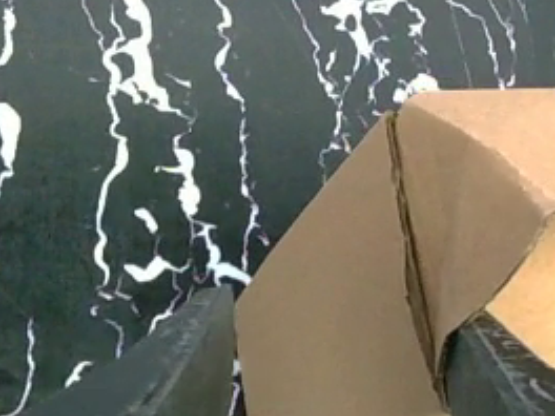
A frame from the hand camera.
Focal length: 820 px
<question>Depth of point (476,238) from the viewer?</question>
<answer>around 5.5 inches</answer>
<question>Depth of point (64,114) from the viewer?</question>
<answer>around 13.3 inches</answer>
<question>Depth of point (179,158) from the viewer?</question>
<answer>around 13.5 inches</answer>
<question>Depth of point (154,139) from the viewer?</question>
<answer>around 13.5 inches</answer>
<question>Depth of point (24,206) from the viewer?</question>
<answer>around 12.7 inches</answer>
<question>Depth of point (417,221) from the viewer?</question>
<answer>around 6.3 inches</answer>
